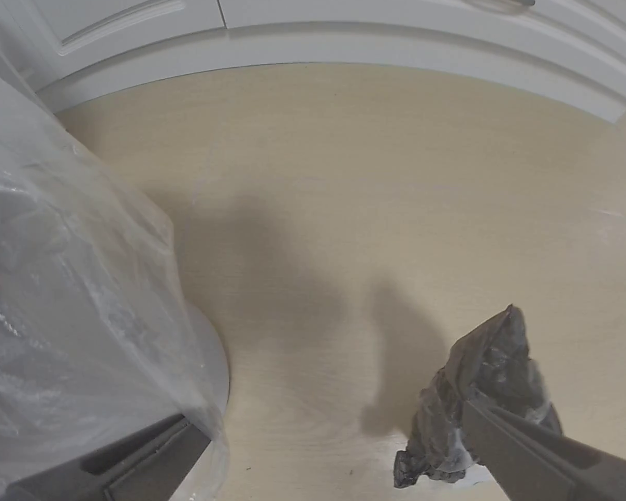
Question: In terms of distance to the camera, which is greater: the spot at column 541, row 66 or the spot at column 327, row 356?
Answer: The spot at column 541, row 66, I'd say.

Question: In terms of distance to the camera, which is greater: the spot at column 455, row 49 or the spot at column 487, row 204?
Answer: The spot at column 455, row 49, I'd say.

Question: the depth at the spot at column 441, row 282?
Answer: Its depth is about 26.5cm.

Question: What is the depth value of the spot at column 243, row 334?
Answer: 26.5cm or so.

Question: What's the range from the camera to the spot at column 249, row 352?
Answer: 25.7cm, roughly.

Question: Length of the straight line joining the spot at column 327, row 356 and the spot at column 243, row 334?
Answer: My estimate is 9.0cm.

